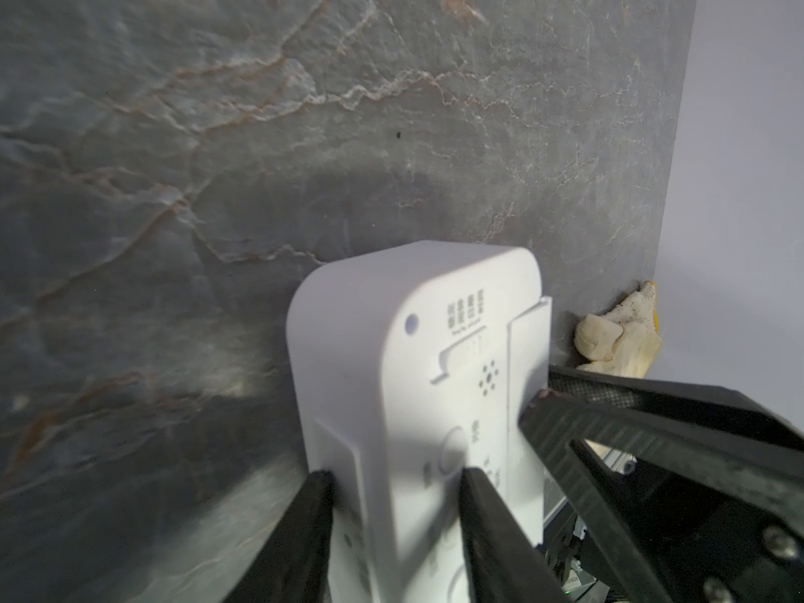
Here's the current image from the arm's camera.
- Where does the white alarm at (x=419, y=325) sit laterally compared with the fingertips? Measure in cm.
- For the white alarm: 0.7 centimeters right.
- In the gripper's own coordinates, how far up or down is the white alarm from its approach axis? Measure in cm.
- You need 4.8 centimeters up.
